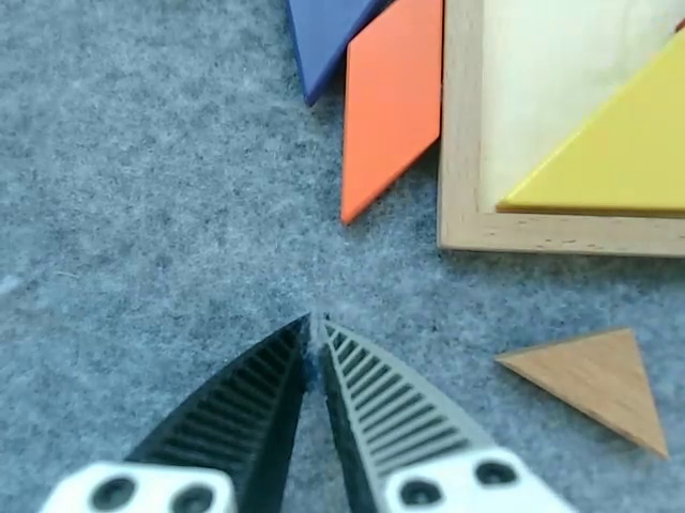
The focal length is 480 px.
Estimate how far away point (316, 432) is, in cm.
12.7
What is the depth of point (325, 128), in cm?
13.4
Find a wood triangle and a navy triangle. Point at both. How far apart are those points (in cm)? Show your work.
Wood triangle: at (588, 374), depth ≈ 11.8 cm
Navy triangle: at (326, 32), depth ≈ 12.5 cm
Offset across the image ≈ 10.7 cm
Depth offset = 12.5 − 11.8 = 0.7 cm
Distance = √(offset across the image² + depth offset²) = √(10.7² + 0.7²) = 10.7 cm
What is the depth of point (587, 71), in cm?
12.8
